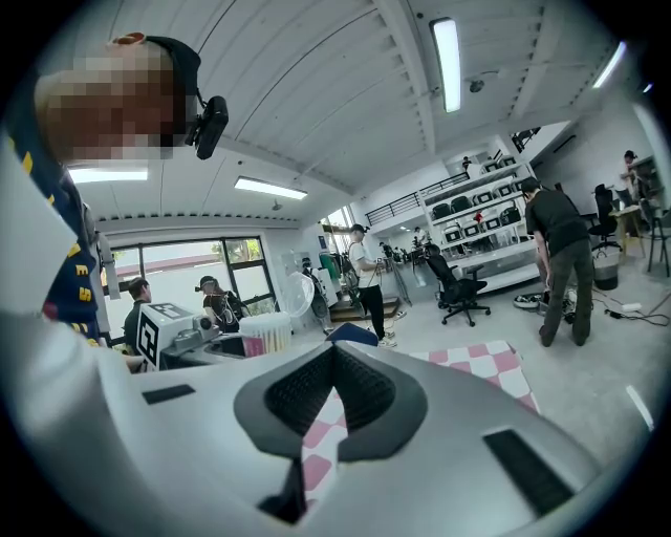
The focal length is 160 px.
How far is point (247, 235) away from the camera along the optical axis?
3.488 m

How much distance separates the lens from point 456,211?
6.753 feet

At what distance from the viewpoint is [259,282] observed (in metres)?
3.589

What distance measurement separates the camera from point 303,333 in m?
3.424

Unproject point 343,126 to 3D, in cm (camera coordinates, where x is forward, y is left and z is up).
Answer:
(166.3, -9.8, 179.8)

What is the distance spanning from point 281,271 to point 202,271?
1719 millimetres

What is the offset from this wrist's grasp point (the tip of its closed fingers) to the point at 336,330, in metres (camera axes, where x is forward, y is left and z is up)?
(0.839, -0.009, -0.358)

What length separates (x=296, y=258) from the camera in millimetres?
3708

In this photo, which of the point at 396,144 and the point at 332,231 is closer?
the point at 396,144

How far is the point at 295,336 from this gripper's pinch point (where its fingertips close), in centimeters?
376.9

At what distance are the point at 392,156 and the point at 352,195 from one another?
1.227m

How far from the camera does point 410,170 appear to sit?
8.968 feet

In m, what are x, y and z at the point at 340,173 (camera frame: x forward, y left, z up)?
(2.795, -0.085, 1.759)

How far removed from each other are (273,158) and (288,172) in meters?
0.376

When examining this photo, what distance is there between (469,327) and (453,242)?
4.231ft

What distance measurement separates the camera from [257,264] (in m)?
3.619

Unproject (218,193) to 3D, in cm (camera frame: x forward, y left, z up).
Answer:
(208.6, 189.1, 115.6)

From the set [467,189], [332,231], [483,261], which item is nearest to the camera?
[483,261]

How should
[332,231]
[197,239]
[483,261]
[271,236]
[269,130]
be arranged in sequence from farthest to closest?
[332,231]
[271,236]
[197,239]
[483,261]
[269,130]

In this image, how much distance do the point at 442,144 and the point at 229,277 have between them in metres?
5.096

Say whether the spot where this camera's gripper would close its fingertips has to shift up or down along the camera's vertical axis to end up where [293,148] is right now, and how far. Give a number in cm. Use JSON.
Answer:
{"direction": "up", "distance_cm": 163.0}

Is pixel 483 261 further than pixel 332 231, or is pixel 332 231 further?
pixel 332 231

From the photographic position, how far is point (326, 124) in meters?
1.569

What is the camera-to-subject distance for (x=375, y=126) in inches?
68.89

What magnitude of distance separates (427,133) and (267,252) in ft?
13.139

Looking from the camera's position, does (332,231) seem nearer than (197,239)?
No

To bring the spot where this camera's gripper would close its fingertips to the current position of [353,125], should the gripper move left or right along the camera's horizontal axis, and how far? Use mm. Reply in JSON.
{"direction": "right", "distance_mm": 245}
